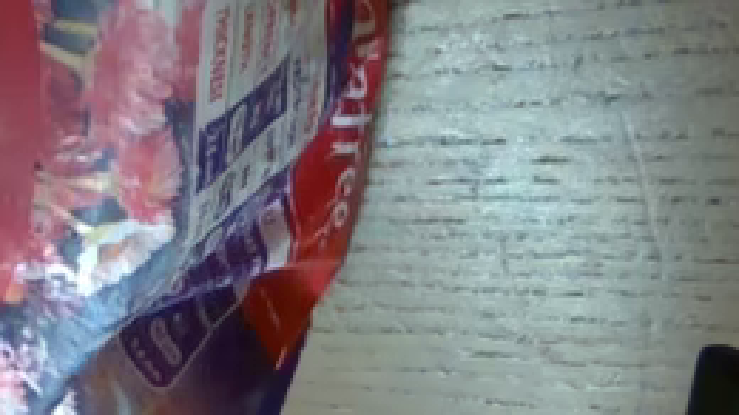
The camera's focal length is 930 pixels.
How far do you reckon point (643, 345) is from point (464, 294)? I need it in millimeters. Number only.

29

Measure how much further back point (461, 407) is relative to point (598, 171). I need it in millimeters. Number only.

39

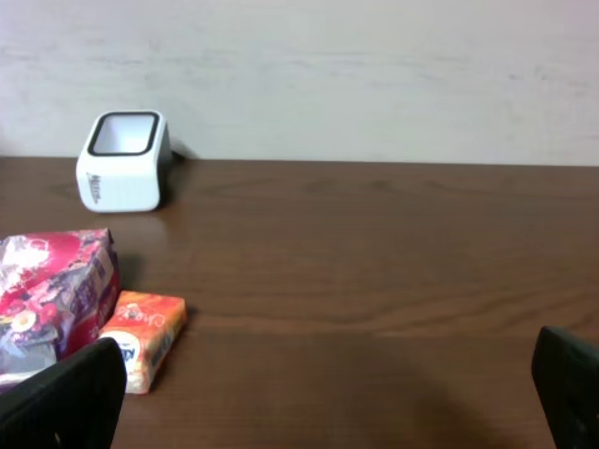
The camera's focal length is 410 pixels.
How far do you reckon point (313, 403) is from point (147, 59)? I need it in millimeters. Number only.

476

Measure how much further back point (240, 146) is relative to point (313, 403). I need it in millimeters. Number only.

330

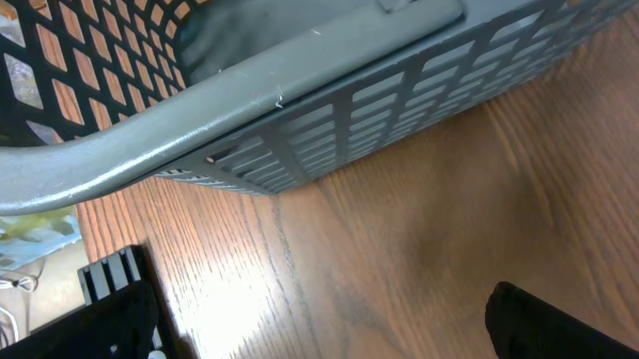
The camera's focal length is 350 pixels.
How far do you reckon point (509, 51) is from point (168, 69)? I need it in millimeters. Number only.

289

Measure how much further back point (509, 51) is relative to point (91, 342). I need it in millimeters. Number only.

123

